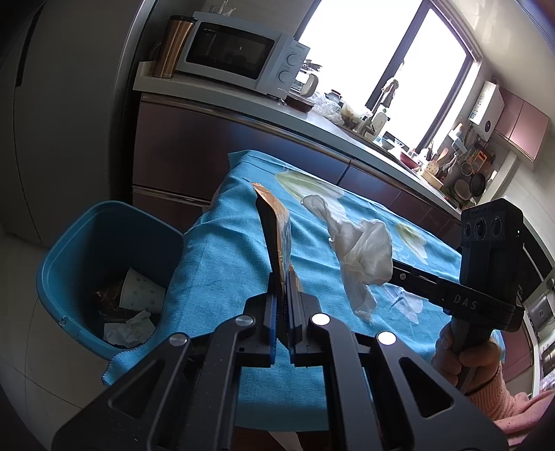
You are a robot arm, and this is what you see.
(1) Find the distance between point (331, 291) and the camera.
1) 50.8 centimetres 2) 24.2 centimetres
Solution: 2)
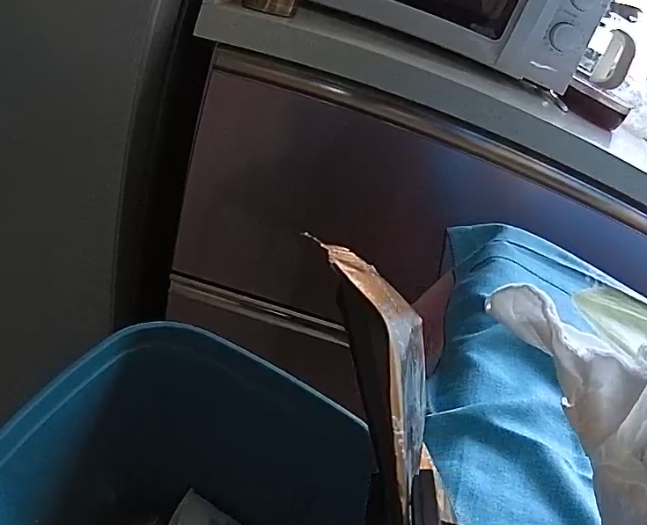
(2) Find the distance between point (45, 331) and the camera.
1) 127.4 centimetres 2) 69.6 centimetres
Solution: 2)
